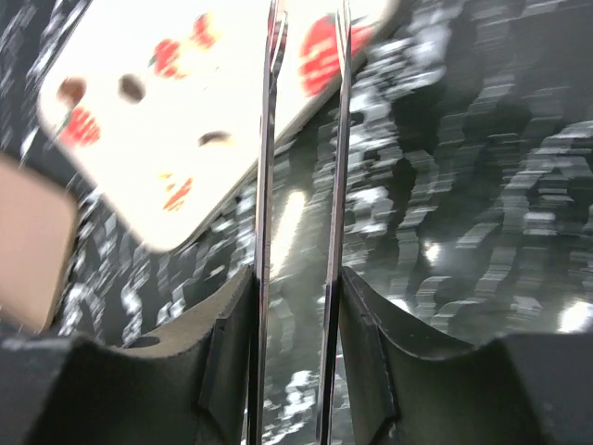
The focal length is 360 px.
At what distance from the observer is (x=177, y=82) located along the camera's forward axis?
1.215ft

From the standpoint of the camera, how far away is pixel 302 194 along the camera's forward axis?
344mm

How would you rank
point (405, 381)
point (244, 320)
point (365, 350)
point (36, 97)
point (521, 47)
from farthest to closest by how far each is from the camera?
1. point (36, 97)
2. point (521, 47)
3. point (244, 320)
4. point (365, 350)
5. point (405, 381)

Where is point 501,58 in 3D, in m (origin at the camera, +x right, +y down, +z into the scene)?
(0.160, -0.133, 0.285)

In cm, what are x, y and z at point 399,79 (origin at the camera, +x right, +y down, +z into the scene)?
(8.5, -12.6, 30.9)

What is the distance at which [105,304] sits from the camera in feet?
1.41

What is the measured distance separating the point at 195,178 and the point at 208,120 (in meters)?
0.06

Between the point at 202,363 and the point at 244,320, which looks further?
the point at 244,320

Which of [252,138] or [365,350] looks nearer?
[365,350]

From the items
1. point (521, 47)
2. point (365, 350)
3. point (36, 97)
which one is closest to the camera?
point (365, 350)

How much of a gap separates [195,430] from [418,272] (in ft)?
0.91

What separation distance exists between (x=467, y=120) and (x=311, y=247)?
6.82 inches

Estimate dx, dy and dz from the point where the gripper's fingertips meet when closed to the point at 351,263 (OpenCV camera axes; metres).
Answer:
(0.049, 0.015, 0.186)

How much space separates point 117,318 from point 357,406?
402 millimetres

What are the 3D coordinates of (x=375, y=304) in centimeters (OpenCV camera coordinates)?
(2.1, 2.1, 9.9)

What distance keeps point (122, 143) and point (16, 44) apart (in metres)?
0.20

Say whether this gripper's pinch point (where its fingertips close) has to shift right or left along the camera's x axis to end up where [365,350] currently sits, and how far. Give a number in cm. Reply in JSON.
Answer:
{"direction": "right", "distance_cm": 1.7}

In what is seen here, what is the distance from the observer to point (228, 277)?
37.5cm

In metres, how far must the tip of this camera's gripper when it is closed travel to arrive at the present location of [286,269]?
0.21

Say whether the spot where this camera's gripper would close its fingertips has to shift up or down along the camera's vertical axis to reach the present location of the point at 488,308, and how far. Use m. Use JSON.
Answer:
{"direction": "down", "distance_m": 0.049}

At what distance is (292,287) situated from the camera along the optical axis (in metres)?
0.35

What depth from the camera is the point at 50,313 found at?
446 mm

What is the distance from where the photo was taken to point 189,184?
14.72 inches

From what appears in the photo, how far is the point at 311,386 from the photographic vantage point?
1.172 ft

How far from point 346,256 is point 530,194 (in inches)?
6.25

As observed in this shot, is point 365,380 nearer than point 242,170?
Yes

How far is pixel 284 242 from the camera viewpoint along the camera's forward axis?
353mm
